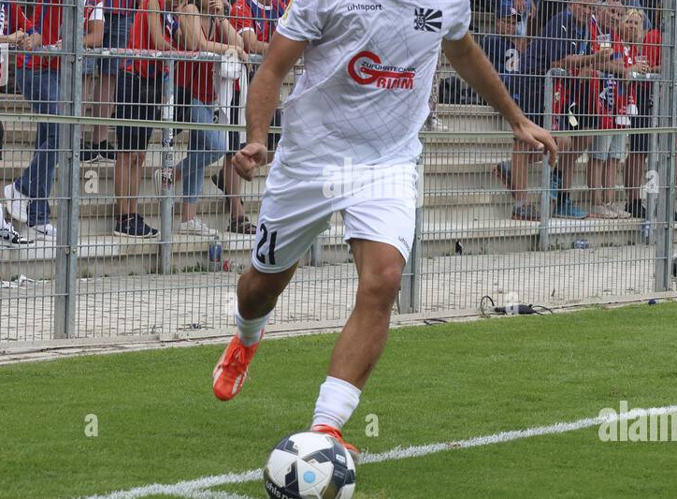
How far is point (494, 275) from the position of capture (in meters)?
12.6

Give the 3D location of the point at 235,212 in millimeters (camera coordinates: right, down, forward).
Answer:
(-727, -257, 11141)

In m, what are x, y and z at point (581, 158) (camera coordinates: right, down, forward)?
(1.99, -0.74, 12.92)

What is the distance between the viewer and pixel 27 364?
363 inches

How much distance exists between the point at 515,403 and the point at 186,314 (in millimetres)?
3386

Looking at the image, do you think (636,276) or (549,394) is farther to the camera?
(636,276)

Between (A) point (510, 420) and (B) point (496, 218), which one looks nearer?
(A) point (510, 420)

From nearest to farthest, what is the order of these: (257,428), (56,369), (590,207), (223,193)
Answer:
1. (257,428)
2. (56,369)
3. (223,193)
4. (590,207)

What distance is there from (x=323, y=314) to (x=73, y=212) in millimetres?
2158

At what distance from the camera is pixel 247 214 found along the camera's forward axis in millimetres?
11210

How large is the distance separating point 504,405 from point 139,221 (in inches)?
136

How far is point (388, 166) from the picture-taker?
6.88m

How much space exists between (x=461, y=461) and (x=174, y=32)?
4608 mm

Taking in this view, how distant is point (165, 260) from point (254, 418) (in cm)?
317

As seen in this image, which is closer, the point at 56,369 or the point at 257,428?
the point at 257,428

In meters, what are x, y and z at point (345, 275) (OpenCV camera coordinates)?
(0.05, 0.20, 12.31)

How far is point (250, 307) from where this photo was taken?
7.39 metres

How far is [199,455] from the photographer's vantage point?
6998mm

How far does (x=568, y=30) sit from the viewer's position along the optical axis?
41.1 feet

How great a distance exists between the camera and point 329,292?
39.6 ft

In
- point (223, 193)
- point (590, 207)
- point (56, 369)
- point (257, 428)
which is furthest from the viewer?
point (590, 207)

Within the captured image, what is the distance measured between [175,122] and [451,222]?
8.71 feet

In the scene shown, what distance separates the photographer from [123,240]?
1066cm
